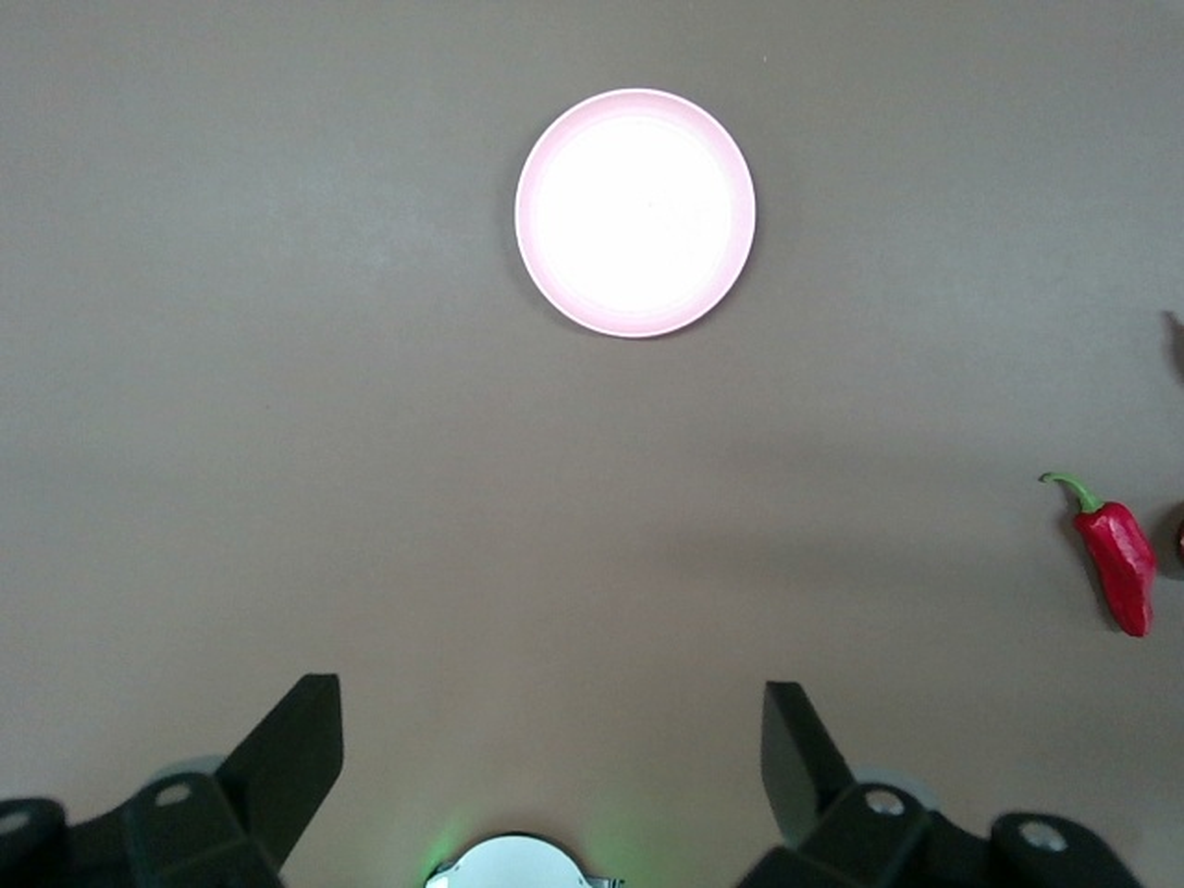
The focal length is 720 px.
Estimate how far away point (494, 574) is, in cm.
66.6
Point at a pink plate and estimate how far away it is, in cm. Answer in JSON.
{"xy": [635, 211], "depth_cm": 60.6}
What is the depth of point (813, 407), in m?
0.640
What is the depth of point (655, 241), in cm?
61.1
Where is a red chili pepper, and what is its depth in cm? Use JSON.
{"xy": [1116, 541], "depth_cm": 62.4}
